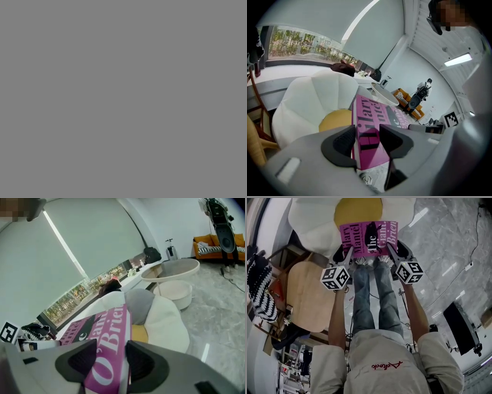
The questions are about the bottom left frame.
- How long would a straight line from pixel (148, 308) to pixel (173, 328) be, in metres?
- ~0.225 m
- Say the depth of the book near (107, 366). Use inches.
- ~2.5 in
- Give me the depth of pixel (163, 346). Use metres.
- ~0.290 m
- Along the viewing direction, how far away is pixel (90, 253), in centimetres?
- ~85.4 cm
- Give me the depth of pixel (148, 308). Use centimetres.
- ~52.8 cm
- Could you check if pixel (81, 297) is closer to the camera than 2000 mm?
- Yes
